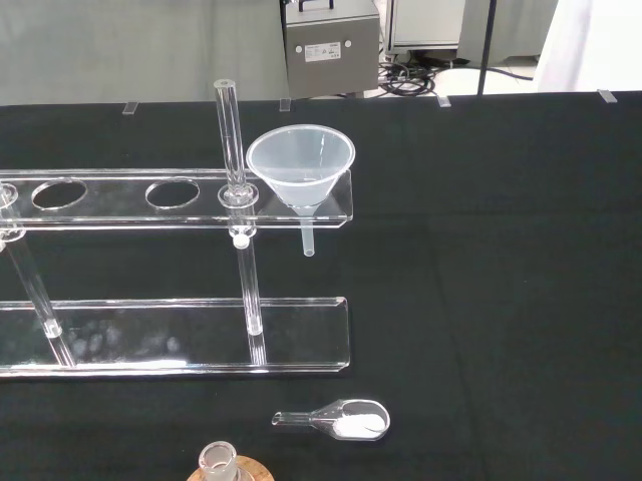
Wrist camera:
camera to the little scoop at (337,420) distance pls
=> 548 millimeters
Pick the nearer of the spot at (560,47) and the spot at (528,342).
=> The spot at (528,342)
